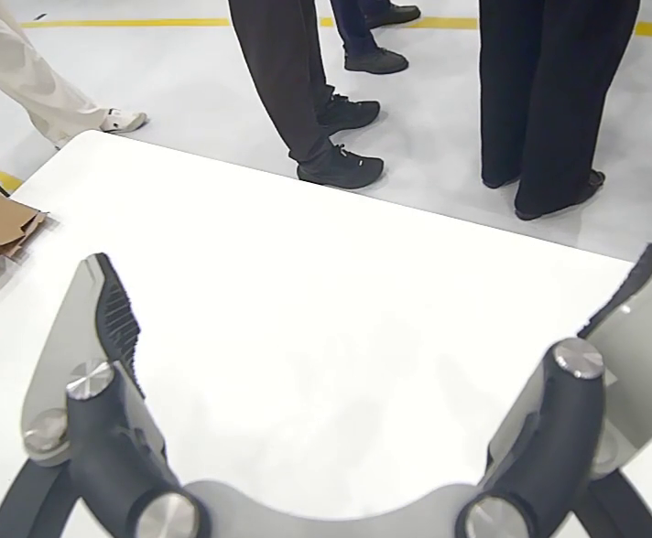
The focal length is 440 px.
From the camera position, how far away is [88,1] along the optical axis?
328.3cm

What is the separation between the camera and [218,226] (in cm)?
51.8

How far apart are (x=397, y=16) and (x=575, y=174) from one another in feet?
4.241

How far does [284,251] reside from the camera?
0.470m

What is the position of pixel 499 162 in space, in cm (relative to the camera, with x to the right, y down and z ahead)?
(46.0, -28.7, 112.2)

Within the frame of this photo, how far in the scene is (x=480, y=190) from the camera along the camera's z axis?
1.227 meters

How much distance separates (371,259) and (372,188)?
3.135ft

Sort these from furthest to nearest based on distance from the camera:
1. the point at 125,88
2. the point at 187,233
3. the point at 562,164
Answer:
the point at 125,88, the point at 562,164, the point at 187,233

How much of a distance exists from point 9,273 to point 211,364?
0.355 meters

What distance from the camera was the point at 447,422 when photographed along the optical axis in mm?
328

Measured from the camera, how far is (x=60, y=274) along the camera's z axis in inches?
21.57

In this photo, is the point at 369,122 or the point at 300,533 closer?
the point at 300,533

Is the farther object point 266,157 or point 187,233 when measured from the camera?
point 266,157

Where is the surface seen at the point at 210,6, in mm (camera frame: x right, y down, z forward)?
(-732, -1611, 2541)

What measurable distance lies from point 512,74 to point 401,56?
2.863 feet

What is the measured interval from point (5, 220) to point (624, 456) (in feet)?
2.367

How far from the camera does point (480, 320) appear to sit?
0.362 m

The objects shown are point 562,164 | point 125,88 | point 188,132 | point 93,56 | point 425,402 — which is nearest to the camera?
point 425,402

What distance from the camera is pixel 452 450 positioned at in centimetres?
31.6

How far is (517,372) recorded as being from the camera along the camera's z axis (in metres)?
0.330

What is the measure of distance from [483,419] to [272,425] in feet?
0.546

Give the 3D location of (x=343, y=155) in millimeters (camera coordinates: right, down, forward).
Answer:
(45, -352, 1317)
